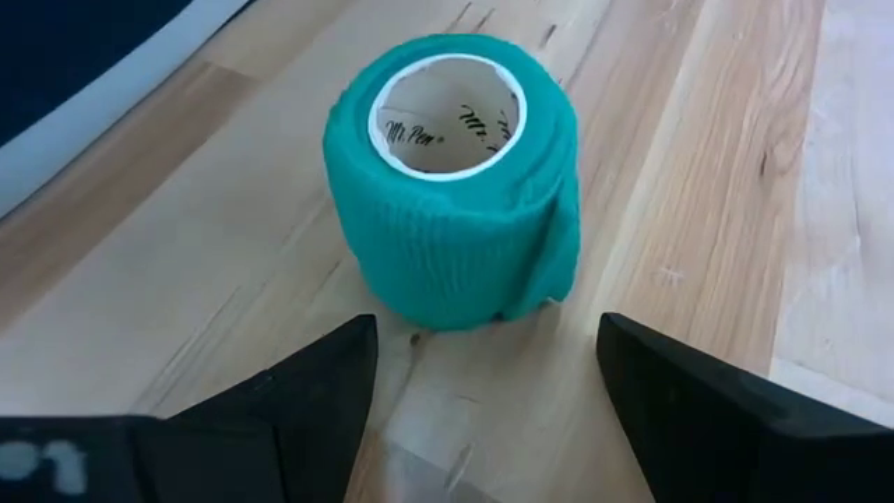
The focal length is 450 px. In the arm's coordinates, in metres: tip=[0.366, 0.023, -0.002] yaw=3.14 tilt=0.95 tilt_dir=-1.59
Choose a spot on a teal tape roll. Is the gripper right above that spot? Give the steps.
Teal tape roll: at (454, 182)
Going straight down, the gripper lands at: (491, 335)
Gap right in the image ≈ -0.010 m
Gap up in the image ≈ 0.004 m
Image right, in the arm's axes = (cos(yaw), sin(yaw)) = (cos(3.14), sin(3.14)) = (-1.000, 0.002)
Image up, in the arm's axes = (-sin(yaw), cos(yaw)) = (-0.002, -1.000)
Move = gap right × image right + gap up × image up = -0.010 × (-1.000, 0.002) + 0.004 × (-0.002, -1.000) = (0.010, -0.004) m
Goal = tip + move = (0.366, 0.023) + (0.010, -0.004) = (0.376, 0.019) m
Length of the move = √(0.010² + (-0.004)²) = 0.011 m
Lined up (within 0.02 m)? 0.011 < 0.02, so yes
